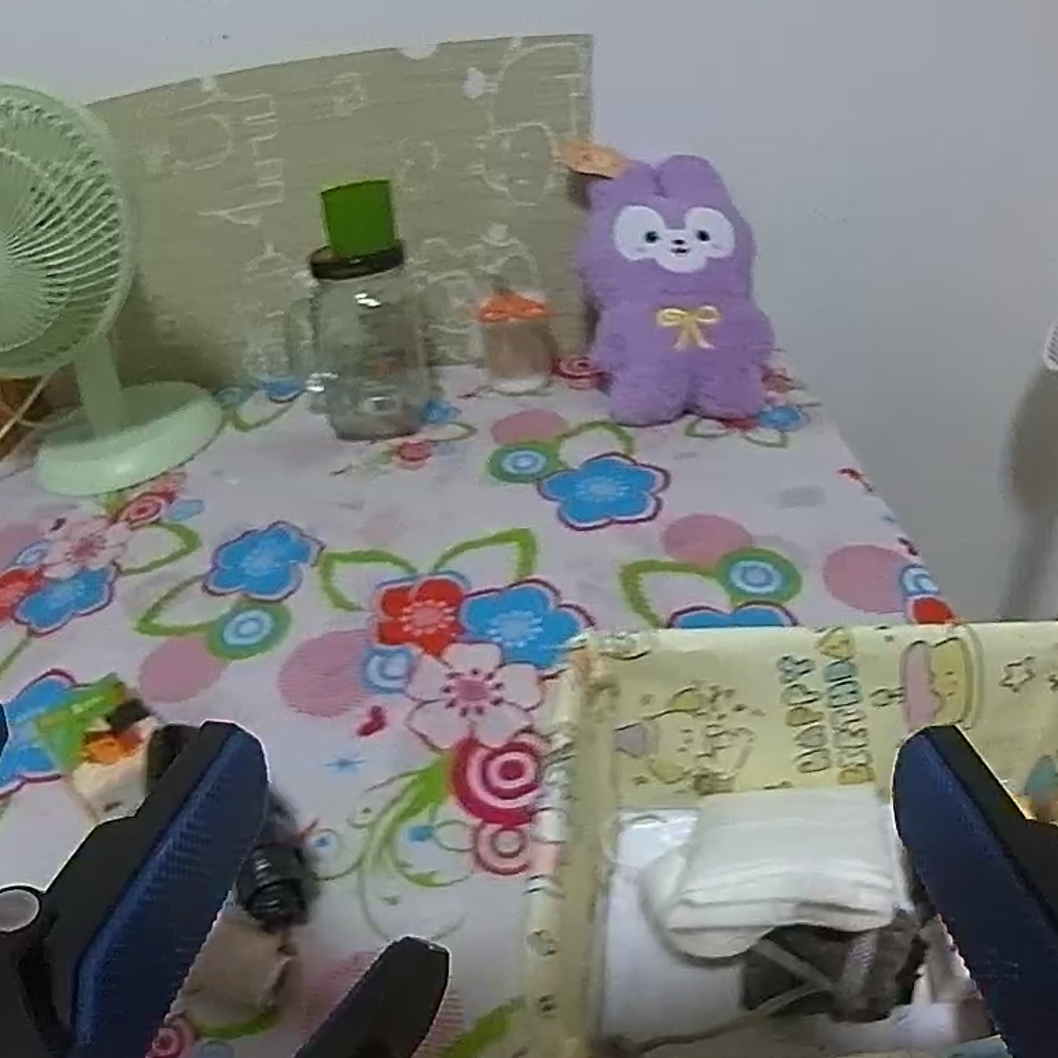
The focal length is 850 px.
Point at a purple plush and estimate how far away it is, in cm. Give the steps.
Pixel: (682, 290)
Edges: (585, 293), (753, 275)
Apparent size = sqrt((753 - 585)^2 + (293 - 275)^2) = 169 px
Physical size: about 13.0 cm
Depth = focal length * physical size / apparent size = 850 * 13.0 / 169 = 65.4 cm
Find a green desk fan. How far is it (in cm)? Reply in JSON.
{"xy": [0, 262], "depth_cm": 44.2}
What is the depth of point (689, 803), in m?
0.307
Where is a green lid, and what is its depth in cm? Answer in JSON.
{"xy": [358, 220], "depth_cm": 55.4}
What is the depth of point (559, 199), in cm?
68.6
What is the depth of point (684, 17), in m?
0.608
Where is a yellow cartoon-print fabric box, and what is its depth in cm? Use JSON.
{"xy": [837, 693], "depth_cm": 27.9}
